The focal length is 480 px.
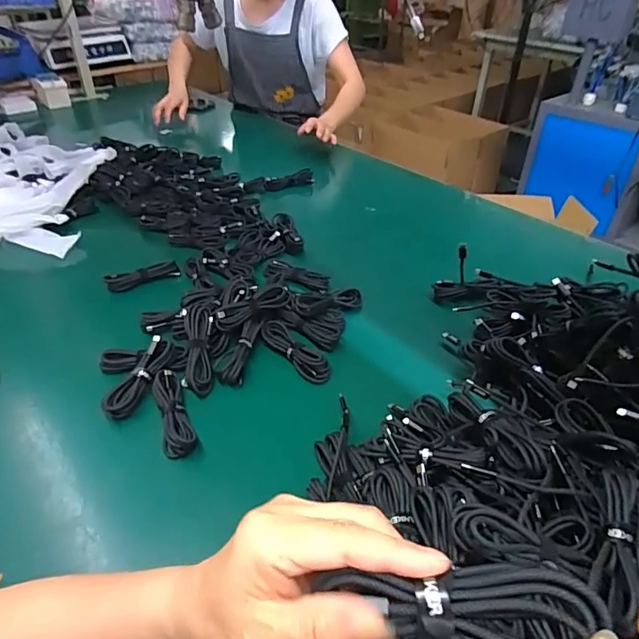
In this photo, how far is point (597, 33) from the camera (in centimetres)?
200.5

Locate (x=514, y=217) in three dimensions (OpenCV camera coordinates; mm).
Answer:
(378, -199, 924)

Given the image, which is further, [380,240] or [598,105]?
[598,105]

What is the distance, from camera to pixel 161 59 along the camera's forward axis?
1784mm

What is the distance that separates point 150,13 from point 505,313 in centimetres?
172.1

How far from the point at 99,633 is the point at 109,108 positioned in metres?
1.76

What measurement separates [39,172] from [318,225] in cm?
60.2

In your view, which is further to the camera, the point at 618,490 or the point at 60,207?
the point at 60,207

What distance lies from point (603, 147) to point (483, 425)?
209.1 centimetres

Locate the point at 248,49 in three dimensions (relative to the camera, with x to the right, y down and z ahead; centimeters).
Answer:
(-20.3, -77.8, 137.4)

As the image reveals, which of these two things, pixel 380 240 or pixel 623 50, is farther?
pixel 623 50

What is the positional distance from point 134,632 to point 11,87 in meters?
1.79

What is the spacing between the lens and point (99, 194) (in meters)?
0.97

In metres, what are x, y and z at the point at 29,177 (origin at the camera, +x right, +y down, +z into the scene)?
(-0.611, -0.300, 1.005)

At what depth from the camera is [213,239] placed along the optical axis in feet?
2.76

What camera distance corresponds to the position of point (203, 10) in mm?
617

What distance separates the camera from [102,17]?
1684mm

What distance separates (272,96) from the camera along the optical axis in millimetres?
1426

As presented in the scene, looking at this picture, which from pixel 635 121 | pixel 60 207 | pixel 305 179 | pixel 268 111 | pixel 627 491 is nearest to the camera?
pixel 627 491

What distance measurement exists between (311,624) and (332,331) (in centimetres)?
46.3

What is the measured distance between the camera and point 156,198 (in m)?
0.96

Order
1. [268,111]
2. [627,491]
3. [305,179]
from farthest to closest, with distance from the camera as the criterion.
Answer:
[268,111], [305,179], [627,491]

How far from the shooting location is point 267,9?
1368 mm
